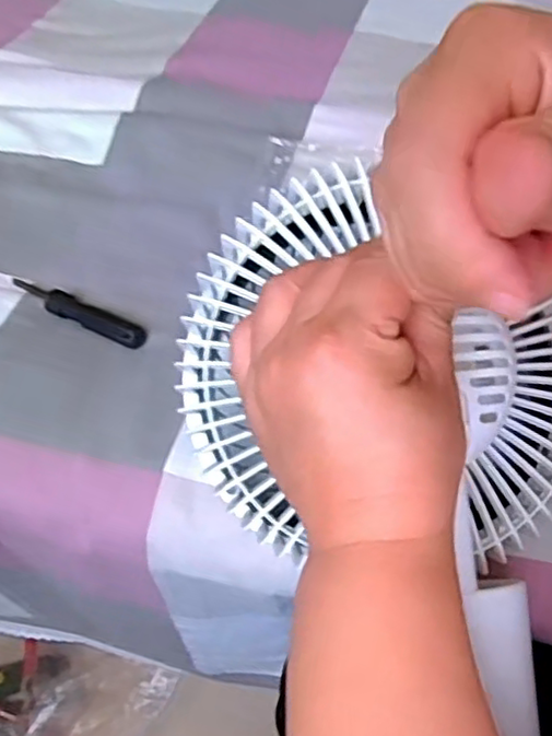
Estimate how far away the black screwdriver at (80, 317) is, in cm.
52.4
